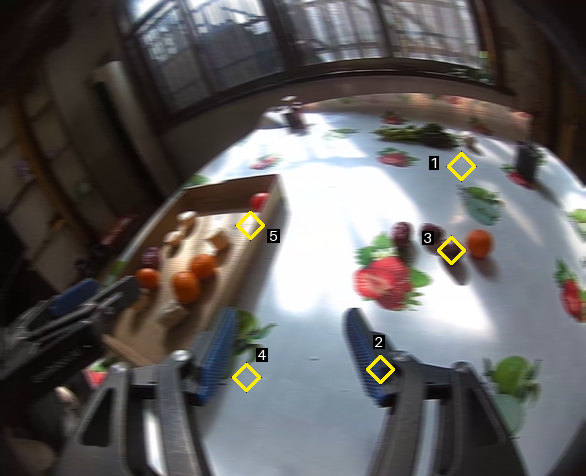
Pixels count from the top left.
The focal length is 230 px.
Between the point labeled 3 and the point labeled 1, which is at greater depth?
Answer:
the point labeled 1
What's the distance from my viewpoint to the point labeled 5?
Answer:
~30.9cm
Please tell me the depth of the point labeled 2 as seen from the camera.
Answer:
~6.5cm
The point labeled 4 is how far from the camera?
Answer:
~16.9cm
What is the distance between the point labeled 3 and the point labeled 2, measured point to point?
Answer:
~17.2cm
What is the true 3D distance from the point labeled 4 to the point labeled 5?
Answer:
~20.3cm
